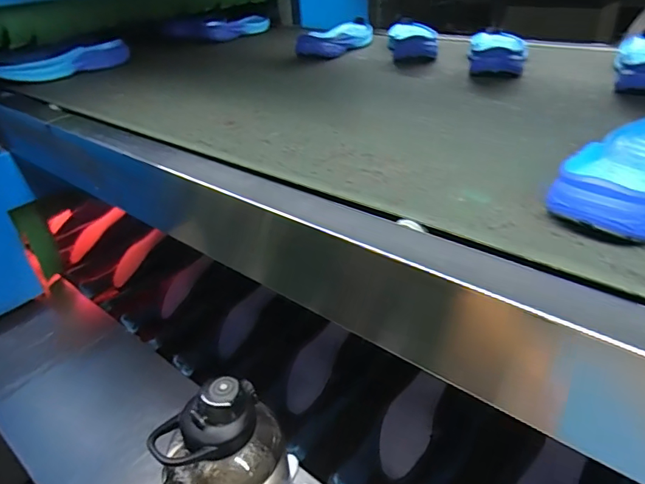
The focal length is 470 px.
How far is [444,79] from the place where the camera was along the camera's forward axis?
0.734 metres

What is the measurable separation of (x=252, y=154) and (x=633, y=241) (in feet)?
1.179

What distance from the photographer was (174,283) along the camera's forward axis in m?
0.981

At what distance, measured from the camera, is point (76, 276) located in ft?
3.233

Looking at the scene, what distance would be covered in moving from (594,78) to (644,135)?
0.290 m

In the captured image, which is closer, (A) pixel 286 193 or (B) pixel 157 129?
(A) pixel 286 193

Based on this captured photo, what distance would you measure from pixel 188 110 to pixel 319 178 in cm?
29.5

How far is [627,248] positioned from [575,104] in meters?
0.330

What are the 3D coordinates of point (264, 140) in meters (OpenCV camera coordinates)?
(-0.068, -0.119, 0.548)

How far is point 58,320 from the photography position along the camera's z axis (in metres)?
0.858

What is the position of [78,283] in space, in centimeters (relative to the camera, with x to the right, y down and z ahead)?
(-49.6, 8.2, 97.3)

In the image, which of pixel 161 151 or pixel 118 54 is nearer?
pixel 161 151

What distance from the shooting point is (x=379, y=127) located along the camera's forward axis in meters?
0.567

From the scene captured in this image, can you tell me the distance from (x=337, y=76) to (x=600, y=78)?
403mm

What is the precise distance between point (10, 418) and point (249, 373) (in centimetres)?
33.9

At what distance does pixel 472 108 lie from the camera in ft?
1.975

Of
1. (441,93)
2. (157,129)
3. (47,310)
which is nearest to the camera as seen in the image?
(157,129)

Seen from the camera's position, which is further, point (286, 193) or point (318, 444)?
point (318, 444)

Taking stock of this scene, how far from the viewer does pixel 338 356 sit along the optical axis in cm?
75.9

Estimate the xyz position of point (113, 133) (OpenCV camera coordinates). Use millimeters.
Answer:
(-258, -135, 586)

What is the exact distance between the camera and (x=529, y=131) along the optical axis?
516 mm

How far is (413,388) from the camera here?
70.2 cm

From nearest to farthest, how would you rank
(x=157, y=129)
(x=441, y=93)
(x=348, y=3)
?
(x=157, y=129) < (x=441, y=93) < (x=348, y=3)
